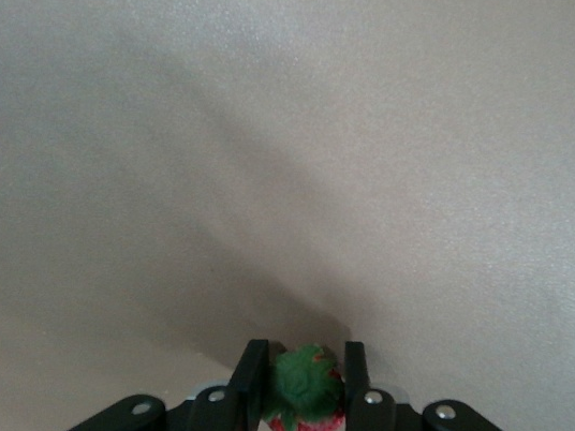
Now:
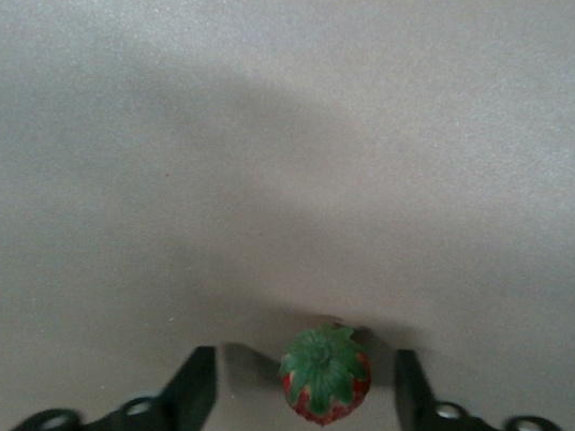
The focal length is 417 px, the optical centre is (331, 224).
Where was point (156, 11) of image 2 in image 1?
[257, 138]
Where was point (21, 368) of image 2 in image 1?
[4, 392]
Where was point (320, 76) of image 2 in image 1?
[375, 239]
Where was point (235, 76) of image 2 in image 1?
[304, 214]
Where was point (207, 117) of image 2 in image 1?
[267, 238]
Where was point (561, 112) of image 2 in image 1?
[561, 335]
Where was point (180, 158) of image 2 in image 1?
[230, 262]
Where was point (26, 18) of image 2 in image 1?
[142, 104]
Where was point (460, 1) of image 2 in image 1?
[511, 222]
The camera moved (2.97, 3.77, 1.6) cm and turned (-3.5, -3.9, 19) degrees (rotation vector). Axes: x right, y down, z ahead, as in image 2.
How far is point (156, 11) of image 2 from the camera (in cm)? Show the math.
Same point in image 1: (257, 138)
Lens distortion: small
With the camera's turn undone = (257, 138) rotated by (3.5, 3.9, -19) degrees = (257, 137)
Parallax in y = 137 - 11 = 126 px
Pixels from centre = 137 - 224 = -87 px
Depth = (focal length * move down - pixels from centre * move ahead) / parallax = (417 * 3.77 - (-87) * 1.6) / 126 = (1572.09 - (-139.2)) / 126 = 1711.29 / 126 = 13.6 cm
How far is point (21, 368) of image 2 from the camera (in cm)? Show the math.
Same point in image 1: (4, 392)
Lens distortion: small
With the camera's turn undone = (4, 392) rotated by (3.5, 3.9, -19) degrees = (117, 442)
Parallax in x = 117 - 21 = 96 px
Pixels from centre = 117 - 331 = -214 px
Depth = (focal length * move right - pixels from centre * move ahead) / parallax = (417 * 2.97 - (-214) * 1.6) / 96 = (1238.49 - (-342.4)) / 96 = 1580.89 / 96 = 16.5 cm
